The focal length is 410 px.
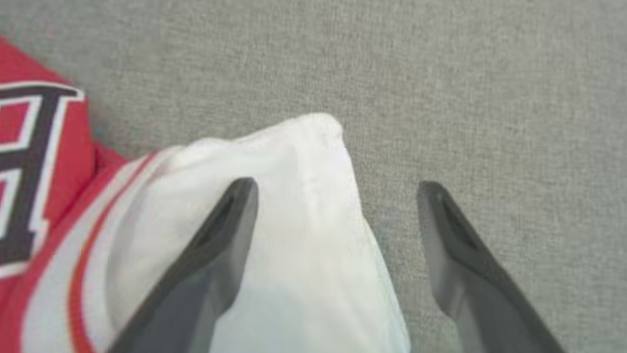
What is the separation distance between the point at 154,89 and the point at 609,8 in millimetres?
222

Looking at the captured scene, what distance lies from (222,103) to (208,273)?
0.087m

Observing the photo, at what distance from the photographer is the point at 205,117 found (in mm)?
150

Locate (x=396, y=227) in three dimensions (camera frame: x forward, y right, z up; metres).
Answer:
(0.148, 0.030, -0.018)

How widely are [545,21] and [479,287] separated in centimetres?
16.7

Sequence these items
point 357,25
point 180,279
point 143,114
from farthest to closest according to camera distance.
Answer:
1. point 357,25
2. point 143,114
3. point 180,279

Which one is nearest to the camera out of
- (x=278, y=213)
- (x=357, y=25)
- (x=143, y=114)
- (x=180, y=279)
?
(x=180, y=279)

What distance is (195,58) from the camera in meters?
0.156

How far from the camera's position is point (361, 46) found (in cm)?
16.8

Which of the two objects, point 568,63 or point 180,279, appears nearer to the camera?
point 180,279

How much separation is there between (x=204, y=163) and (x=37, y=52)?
0.092m

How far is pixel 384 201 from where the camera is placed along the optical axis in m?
0.150

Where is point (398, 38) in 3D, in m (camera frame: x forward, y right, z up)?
(0.172, 0.037, 0.059)

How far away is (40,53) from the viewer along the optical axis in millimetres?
149

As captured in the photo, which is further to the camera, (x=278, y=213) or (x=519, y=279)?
(x=519, y=279)

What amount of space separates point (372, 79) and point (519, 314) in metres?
0.114

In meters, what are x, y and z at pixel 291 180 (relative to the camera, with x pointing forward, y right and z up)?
(0.117, -0.006, -0.001)

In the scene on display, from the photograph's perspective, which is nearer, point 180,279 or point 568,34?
point 180,279

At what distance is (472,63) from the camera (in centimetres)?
17.4

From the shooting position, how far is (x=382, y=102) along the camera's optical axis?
0.162 meters

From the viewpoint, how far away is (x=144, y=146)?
5.68 inches

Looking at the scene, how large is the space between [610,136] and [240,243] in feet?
0.559

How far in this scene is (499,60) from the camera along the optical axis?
176 millimetres
